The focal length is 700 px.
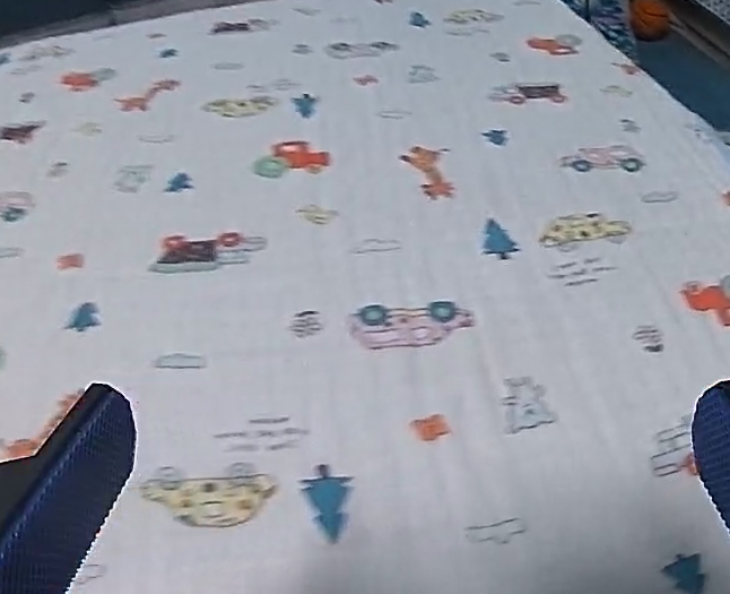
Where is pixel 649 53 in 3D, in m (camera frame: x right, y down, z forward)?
(0.521, -0.435, 1.143)

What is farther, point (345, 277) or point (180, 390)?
point (345, 277)

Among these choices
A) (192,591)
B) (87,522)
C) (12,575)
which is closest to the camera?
(12,575)

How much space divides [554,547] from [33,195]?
345 millimetres

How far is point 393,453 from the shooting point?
0.27 metres

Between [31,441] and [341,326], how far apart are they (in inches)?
5.80

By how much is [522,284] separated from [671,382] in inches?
3.39

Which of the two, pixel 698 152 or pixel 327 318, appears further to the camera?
pixel 698 152

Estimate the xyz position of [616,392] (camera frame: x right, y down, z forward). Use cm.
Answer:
(10.4, 4.2, 27.8)

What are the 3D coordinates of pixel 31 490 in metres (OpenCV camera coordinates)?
(-0.044, 0.027, 0.082)

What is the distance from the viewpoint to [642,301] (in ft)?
1.03

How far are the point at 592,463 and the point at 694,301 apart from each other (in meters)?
0.11

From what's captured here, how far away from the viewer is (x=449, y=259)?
0.34 meters

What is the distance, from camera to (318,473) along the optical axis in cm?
26.0

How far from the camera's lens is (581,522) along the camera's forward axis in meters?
0.24

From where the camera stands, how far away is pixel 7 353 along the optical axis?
0.994 feet

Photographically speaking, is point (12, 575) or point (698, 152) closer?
point (12, 575)

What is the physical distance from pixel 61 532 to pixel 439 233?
286 millimetres

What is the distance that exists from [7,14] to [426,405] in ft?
4.14

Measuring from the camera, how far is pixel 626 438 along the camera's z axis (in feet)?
0.86

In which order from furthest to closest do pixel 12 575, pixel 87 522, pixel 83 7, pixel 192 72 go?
pixel 83 7, pixel 192 72, pixel 87 522, pixel 12 575

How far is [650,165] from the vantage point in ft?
1.28

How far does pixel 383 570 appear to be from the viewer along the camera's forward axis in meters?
0.23
